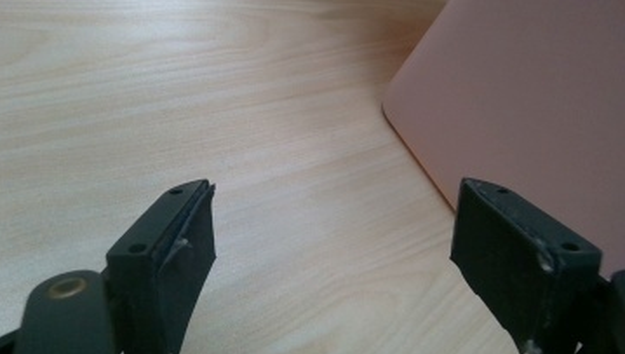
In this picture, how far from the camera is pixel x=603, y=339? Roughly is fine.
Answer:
Estimated at 7 cm.
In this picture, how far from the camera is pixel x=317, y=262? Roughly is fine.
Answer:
Estimated at 17 cm.
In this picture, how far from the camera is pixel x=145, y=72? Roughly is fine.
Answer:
Estimated at 18 cm.
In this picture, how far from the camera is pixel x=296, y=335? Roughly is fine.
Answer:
Estimated at 15 cm.
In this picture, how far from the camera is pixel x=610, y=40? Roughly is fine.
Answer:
Estimated at 14 cm.
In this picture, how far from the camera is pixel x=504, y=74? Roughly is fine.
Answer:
Estimated at 17 cm.
